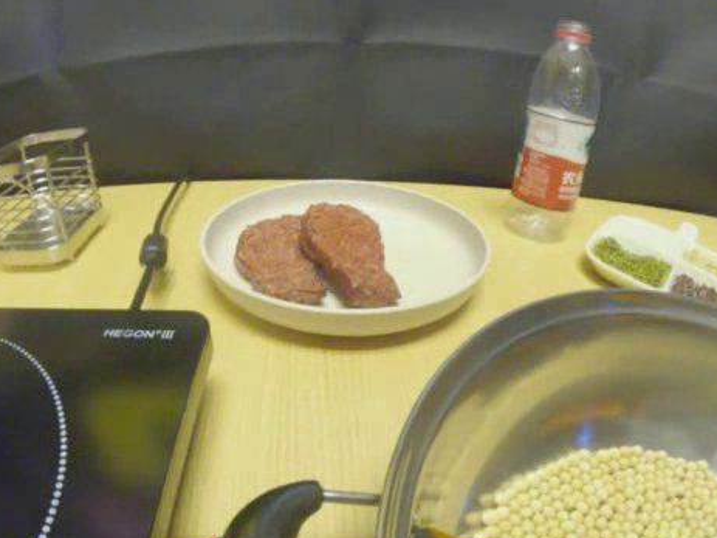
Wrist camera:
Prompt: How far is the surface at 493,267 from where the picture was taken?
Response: Approximately 39.3 centimetres.

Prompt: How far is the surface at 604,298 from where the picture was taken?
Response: Approximately 20.8 centimetres.

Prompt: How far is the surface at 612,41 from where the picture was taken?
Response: Approximately 47.2 centimetres.

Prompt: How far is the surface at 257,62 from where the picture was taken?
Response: Approximately 47.3 centimetres.

